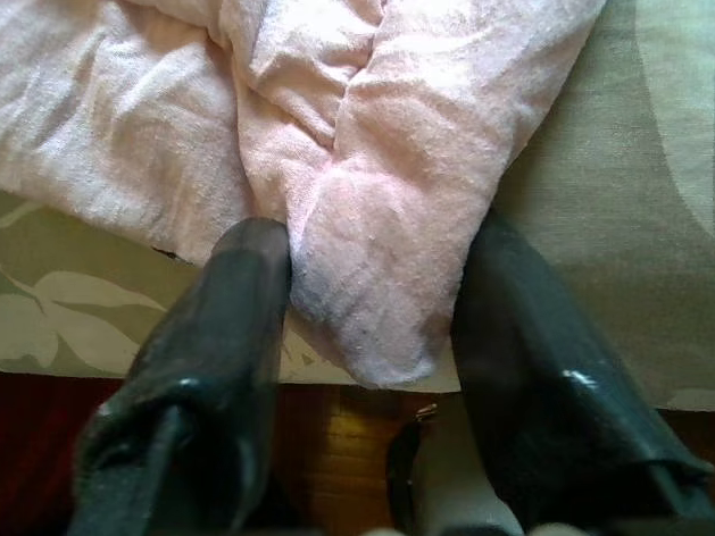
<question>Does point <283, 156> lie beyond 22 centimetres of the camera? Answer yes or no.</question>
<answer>no</answer>
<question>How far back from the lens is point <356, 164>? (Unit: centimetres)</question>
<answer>Approximately 9.0 centimetres.</answer>
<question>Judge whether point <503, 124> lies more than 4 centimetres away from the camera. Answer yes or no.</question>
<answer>yes</answer>
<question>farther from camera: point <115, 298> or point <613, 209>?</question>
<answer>It's point <115, 298>.</answer>
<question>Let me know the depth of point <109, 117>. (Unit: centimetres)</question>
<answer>It's roughly 10.2 centimetres from the lens.</answer>
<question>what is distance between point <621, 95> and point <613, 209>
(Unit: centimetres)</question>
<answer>It's about 2.1 centimetres.</answer>
